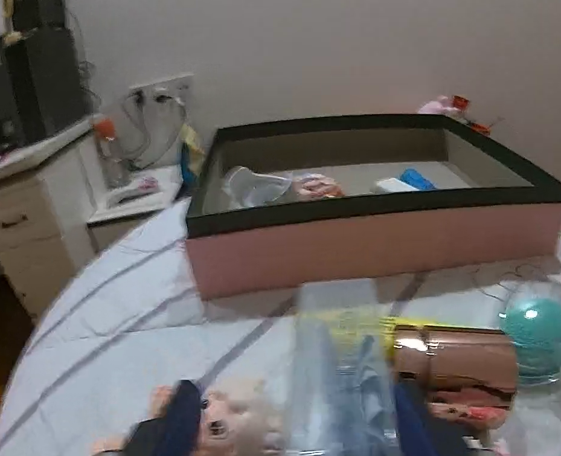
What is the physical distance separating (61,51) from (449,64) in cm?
143.0

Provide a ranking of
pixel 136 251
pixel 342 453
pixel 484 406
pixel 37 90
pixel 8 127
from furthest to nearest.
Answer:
1. pixel 8 127
2. pixel 37 90
3. pixel 136 251
4. pixel 484 406
5. pixel 342 453

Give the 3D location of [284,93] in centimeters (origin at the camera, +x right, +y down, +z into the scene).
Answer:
(1.3, -50.6, 133.2)

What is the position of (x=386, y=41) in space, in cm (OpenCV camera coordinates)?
(38.4, -72.1, 124.7)

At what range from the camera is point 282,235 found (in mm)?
222

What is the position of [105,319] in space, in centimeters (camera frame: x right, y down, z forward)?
(-11.9, 5.8, 22.6)

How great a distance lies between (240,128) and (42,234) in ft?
2.75

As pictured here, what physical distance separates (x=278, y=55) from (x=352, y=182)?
106.5 centimetres

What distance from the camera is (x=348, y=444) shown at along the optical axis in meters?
0.09

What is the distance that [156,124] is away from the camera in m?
1.34

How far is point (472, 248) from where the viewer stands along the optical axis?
236 mm

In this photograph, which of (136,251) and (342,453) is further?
(136,251)

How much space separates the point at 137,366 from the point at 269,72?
1.28 metres

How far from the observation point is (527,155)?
146.3cm

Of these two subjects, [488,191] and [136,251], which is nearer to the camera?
[488,191]

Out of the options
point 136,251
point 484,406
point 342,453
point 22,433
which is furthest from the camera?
point 136,251

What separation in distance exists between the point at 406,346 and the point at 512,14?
1693 millimetres

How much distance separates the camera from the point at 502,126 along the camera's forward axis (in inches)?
55.18

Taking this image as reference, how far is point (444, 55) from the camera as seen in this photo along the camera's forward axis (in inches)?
49.91

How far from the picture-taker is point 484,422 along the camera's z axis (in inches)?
4.71

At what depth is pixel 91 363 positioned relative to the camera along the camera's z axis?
7.48 inches

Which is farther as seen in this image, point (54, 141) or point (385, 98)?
point (385, 98)

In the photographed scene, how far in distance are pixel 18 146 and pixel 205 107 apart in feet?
2.29
